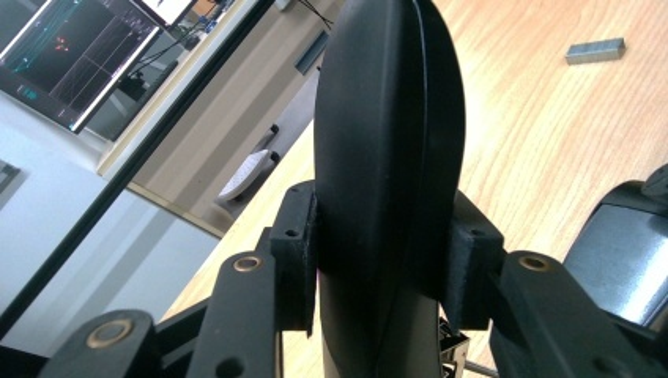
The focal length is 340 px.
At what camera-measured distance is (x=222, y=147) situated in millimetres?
1497

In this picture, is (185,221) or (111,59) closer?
(185,221)

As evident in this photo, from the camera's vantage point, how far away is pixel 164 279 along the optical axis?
1.416 metres

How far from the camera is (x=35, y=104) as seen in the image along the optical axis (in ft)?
4.732

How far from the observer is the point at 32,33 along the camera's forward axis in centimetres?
139.9

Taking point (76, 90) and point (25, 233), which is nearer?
point (25, 233)

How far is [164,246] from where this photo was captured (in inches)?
54.55

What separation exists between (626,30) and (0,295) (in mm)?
1680

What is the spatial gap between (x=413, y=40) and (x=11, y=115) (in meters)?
1.638

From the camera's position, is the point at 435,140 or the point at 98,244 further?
the point at 98,244

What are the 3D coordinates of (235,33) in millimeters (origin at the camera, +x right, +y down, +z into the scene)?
(-321, -501, 1100)

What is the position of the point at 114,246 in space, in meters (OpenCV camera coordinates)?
(-0.838, 0.220, 1.290)

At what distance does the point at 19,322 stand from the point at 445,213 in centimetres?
165.7

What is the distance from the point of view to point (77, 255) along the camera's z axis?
123.7 centimetres

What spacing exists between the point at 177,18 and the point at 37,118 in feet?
2.481

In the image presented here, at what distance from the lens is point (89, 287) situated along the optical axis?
1281 mm

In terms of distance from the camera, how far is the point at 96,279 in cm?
128.7
